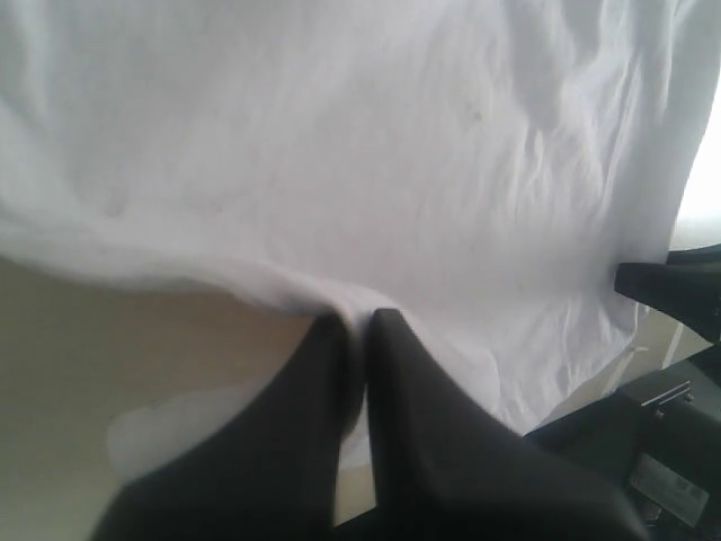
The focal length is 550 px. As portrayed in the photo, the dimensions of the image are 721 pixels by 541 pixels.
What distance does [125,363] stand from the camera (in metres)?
0.178

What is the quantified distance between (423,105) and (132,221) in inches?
4.81

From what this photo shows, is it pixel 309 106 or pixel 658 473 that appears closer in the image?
pixel 309 106

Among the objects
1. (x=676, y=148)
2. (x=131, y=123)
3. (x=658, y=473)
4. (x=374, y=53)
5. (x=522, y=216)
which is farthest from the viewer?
(x=658, y=473)

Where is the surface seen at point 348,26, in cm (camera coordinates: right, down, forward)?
(-0.3, -7.4, 18.9)

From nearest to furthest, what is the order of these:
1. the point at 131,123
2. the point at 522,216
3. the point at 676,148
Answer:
the point at 131,123, the point at 522,216, the point at 676,148

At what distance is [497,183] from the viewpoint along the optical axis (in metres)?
0.277

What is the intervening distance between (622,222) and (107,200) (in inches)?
13.28

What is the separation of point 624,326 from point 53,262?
1.369 feet

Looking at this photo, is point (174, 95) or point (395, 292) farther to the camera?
point (395, 292)

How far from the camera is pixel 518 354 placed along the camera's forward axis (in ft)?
1.150

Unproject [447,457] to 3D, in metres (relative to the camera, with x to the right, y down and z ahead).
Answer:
(0.011, 0.027, 0.071)

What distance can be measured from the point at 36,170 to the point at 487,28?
18.0cm

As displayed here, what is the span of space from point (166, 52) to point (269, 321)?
100 mm

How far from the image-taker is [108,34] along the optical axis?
145mm

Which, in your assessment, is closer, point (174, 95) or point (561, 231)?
point (174, 95)

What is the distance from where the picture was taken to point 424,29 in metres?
0.212

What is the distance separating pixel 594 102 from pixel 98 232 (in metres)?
0.265

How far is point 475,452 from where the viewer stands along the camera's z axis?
72 millimetres

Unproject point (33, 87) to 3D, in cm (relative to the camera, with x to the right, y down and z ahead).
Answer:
(-8.0, -3.9, 13.8)

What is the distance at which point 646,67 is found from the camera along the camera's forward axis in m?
0.333

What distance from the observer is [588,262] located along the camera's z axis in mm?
371

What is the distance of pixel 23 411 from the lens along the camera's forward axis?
0.531 ft
